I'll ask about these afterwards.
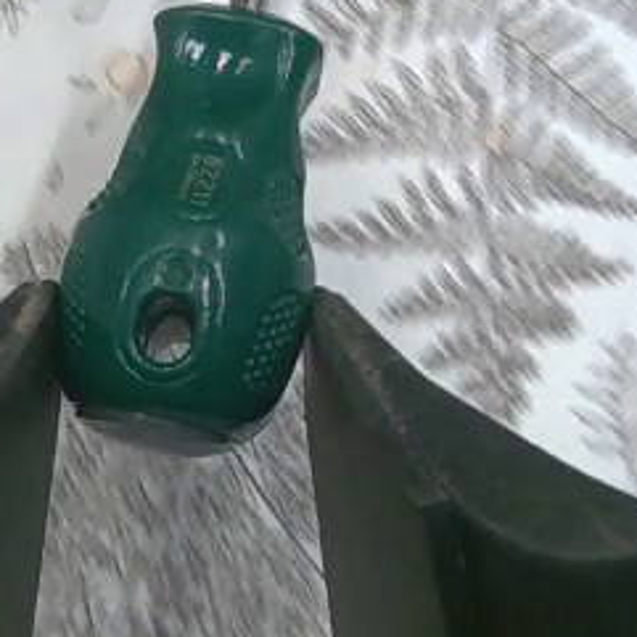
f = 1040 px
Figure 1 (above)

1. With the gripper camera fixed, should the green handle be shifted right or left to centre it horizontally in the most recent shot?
right
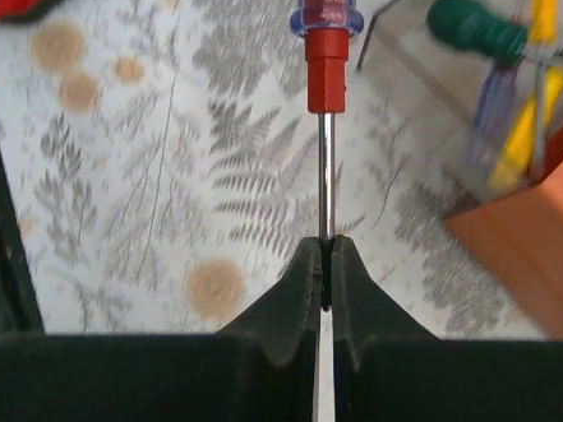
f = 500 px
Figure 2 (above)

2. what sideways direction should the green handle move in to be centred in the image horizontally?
left
